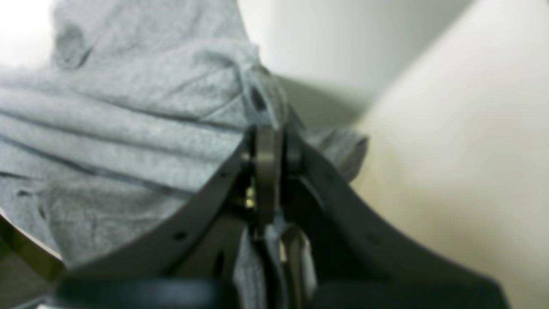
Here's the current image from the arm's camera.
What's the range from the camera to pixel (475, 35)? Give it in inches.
about 5.5 inches
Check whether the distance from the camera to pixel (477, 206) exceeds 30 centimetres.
no
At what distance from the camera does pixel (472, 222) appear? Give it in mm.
about 150 millimetres
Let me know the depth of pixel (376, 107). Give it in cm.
about 16.0 centimetres
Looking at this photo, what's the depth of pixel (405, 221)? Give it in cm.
about 16.1 centimetres
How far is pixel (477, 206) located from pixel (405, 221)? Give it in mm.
about 43 millimetres
